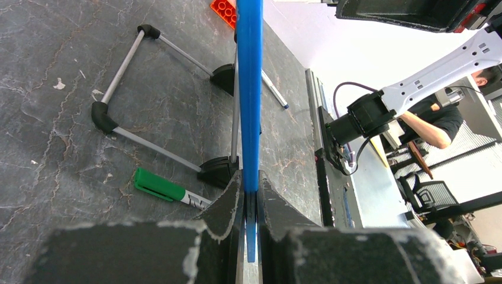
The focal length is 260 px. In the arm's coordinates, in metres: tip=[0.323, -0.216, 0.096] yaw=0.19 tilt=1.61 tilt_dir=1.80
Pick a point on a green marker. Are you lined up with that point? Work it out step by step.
Green marker: at (150, 183)
Spot straight below the gripper: (170, 225)
Offset right in the image ~ -0.027 m
Offset up in the image ~ 0.022 m
Image right, in the arm's axes = (cos(yaw), sin(yaw)) = (cos(0.19), sin(0.19)) = (0.982, 0.189)
Image up, in the arm's axes = (-sin(yaw), cos(yaw)) = (-0.189, 0.982)
Move = offset right * image right + offset up * image up = -0.027 * (0.982, 0.189) + 0.022 * (-0.189, 0.982) = (-0.031, 0.017) m
Target = tip + move = (0.323, -0.216) + (-0.031, 0.017) = (0.292, -0.199) m
Distance to move = sqrt((-0.031)**2 + 0.017**2) = 0.035 m
Lined up (within 0.02 m)? 0.035 >= 0.02, so no
